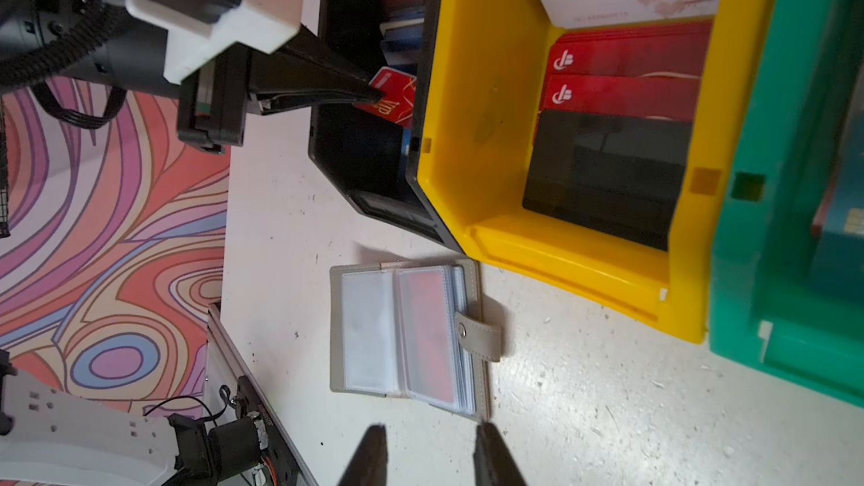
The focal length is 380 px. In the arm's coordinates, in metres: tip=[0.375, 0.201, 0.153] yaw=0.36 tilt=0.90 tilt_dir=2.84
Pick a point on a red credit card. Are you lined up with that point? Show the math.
Red credit card: at (429, 335)
Spot straight below the gripper: (634, 342)
Offset right in the picture ≈ -0.142 m
Offset up in the picture ≈ -0.018 m
Picture right, in the arm's axes = (cos(yaw), sin(yaw)) = (cos(0.36), sin(0.36)) = (0.936, 0.352)
Picture up, in the arm's axes = (-sin(yaw), cos(yaw)) = (-0.352, 0.936)
Move = offset right · picture right + offset up · picture up = -0.142 · (0.936, 0.352) + (-0.018) · (-0.352, 0.936) = (-0.127, -0.067) m
New position = tip + move = (0.375, 0.201) + (-0.127, -0.067) = (0.248, 0.134) m
Length of the move = √((-0.127)² + (-0.067)²) = 0.144 m
Lined up (within 0.02 m)? 0.144 ≥ 0.02, so no
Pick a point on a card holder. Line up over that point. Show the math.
Card holder: at (366, 335)
Spot straight below the gripper: (634, 342)
Offset right in the picture ≈ -0.213 m
Offset up in the picture ≈ -0.029 m
Picture right, in the arm's axes = (cos(yaw), sin(yaw)) = (cos(0.36), sin(0.36)) = (0.936, 0.352)
Picture up, in the arm's axes = (-sin(yaw), cos(yaw)) = (-0.352, 0.936)
Move = offset right · picture right + offset up · picture up = -0.213 · (0.936, 0.352) + (-0.029) · (-0.352, 0.936) = (-0.189, -0.102) m
New position = tip + move = (0.375, 0.201) + (-0.189, -0.102) = (0.186, 0.099) m
Length of the move = √((-0.189)² + (-0.102)²) = 0.215 m
Lined up before the move (within 0.02 m)? 0.215 ≥ 0.02, so no
